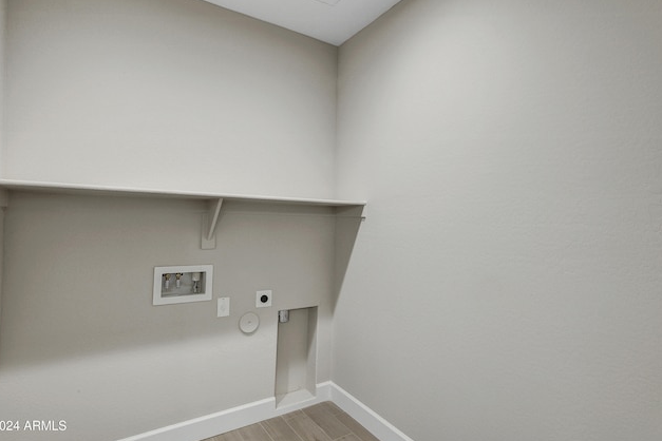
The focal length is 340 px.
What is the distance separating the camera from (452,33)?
1568 millimetres

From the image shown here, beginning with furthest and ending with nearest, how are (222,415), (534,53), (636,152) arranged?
(222,415), (534,53), (636,152)

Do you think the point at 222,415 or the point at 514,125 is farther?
the point at 222,415

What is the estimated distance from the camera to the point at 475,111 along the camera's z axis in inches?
57.3

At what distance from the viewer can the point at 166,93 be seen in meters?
1.78

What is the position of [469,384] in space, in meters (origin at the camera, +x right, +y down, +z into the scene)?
(0.60, 0.72, 1.46)

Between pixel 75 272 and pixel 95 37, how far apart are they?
114 cm

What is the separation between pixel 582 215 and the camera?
1.11 meters

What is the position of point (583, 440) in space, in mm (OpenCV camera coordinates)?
(821, 717, 1097)

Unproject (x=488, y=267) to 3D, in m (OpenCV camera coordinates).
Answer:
(0.65, 0.20, 1.40)

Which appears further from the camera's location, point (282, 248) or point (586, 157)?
point (282, 248)

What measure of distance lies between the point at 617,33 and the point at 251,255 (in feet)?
6.13

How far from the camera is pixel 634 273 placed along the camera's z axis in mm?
1001

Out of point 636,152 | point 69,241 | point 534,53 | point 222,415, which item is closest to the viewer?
point 636,152

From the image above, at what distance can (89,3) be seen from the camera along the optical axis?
5.27 feet

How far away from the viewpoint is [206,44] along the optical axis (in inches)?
74.5

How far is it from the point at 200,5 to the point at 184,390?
2137 mm

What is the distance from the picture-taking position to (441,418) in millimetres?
1569

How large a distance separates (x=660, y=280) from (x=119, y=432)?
228 cm

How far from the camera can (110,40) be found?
1.65 meters

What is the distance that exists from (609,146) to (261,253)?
5.60ft

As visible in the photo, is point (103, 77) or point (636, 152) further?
point (103, 77)

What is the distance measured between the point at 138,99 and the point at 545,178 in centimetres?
189
